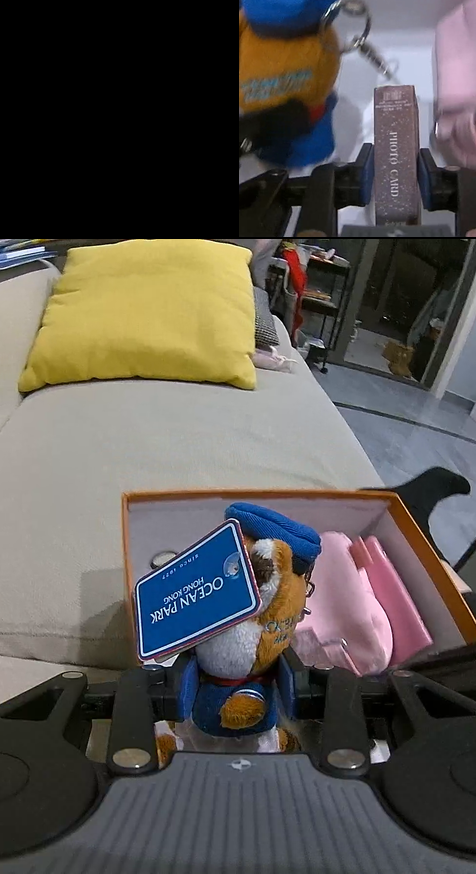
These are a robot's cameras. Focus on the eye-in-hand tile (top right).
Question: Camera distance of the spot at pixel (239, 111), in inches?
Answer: 6.2in

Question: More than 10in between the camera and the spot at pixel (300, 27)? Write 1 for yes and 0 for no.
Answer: 0

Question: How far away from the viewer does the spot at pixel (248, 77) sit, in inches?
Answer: 5.8in

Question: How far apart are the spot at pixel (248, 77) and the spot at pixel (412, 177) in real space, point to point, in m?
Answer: 0.098m

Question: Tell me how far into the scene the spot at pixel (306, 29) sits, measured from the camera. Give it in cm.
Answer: 14.6cm

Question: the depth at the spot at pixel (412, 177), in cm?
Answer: 12.0cm

